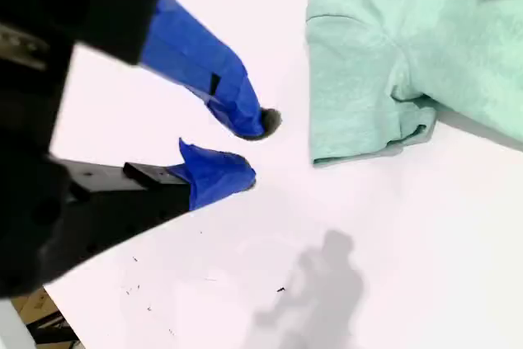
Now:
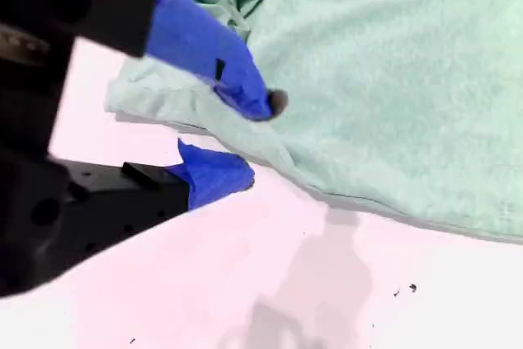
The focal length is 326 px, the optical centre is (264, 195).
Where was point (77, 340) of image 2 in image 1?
[199, 266]
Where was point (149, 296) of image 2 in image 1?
[307, 247]
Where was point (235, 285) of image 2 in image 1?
[448, 271]
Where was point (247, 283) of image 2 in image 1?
[471, 275]
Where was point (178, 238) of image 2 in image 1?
[368, 188]
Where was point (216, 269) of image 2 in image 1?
[422, 243]
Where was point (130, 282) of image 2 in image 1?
[283, 223]
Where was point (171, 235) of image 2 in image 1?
[358, 182]
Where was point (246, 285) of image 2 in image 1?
[467, 277]
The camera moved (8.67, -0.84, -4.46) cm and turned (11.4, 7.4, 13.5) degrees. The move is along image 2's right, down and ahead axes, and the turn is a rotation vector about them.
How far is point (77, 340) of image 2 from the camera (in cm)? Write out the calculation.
In image 1: (199, 266)
Lens distortion: small
Without the rotation = (199, 266) rotated by (-11.4, -7.4, -13.5) degrees = (176, 362)
Parallax in x = 176 − 77 = 99 px
Pixels from centre = 176 − 264 = -88 px
Depth = (focal length × move right − pixels from centre × move ahead) / parallax = (326 × 8.67 − (-88) × (-4.46)) / 99 = (2826.42 − 392.48) / 99 = 2433.94 / 99 = 24.6 cm
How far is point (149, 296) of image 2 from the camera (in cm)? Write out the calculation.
In image 1: (307, 247)
Lens distortion: small
Without the rotation = (307, 247) rotated by (-11.4, -7.4, -13.5) degrees = (285, 308)
Parallax in x = 285 − 149 = 136 px
Pixels from centre = 285 − 264 = 21 px
Depth = (focal length × move right − pixels from centre × move ahead) / parallax = (326 × 8.67 − 21 × (-4.46)) / 136 = (2826.42 − (-93.66)) / 136 = 2920.08 / 136 = 21.5 cm
